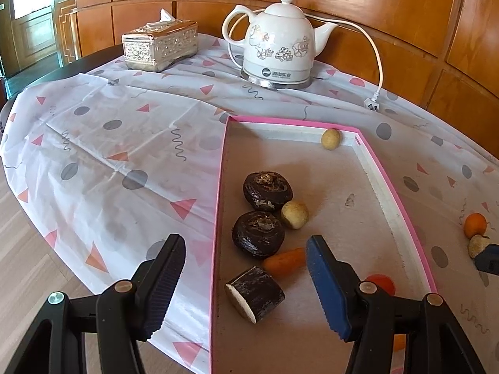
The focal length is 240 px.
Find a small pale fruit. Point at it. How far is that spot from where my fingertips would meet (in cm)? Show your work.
Where the fingertips would meet: pixel (244, 237), depth: about 13.1 cm
Small pale fruit: pixel (293, 213), depth: about 20.6 cm
Ahead = object depth - fingertip depth = 20.6 - 13.1 = 7.5 cm
Right of the fingertips: about 4.3 cm
Down from the fingertips: about -0.1 cm
Straight-line distance = sqrt(ahead^2 + right^2 + down^2) = sqrt(7.5^2 + 4.3^2 + (-0.1)^2) = 8.6 cm
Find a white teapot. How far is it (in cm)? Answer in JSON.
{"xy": [280, 44], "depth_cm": 39.7}
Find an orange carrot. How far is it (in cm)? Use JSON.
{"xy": [282, 263], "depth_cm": 17.2}
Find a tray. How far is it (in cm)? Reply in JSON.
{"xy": [285, 356], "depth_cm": 13.6}
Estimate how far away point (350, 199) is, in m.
0.25
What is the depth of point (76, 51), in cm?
101.1
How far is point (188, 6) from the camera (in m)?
0.59
